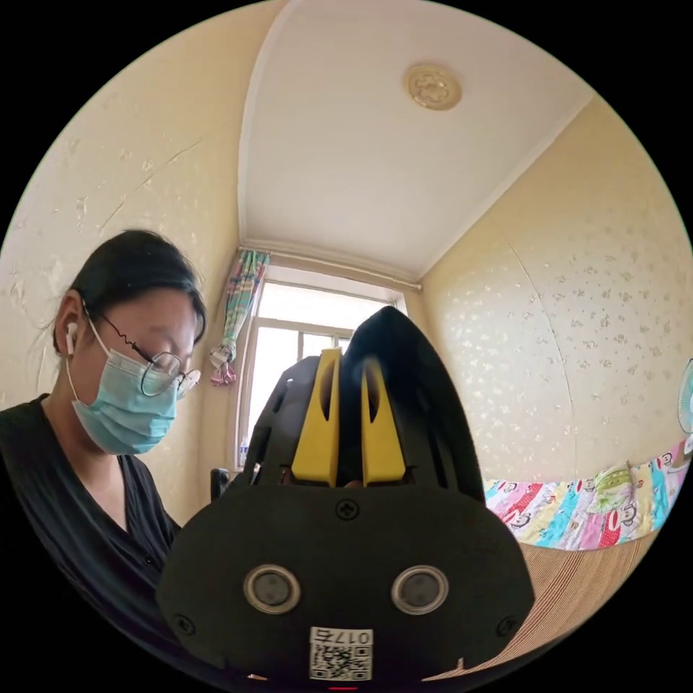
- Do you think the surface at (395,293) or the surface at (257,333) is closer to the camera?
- The surface at (257,333)
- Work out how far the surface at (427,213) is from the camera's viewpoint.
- Around 218 centimeters
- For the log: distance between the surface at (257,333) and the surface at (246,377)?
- Around 59 centimeters
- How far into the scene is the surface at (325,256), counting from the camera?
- Around 277 centimeters
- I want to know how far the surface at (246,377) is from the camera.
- Around 213 centimeters
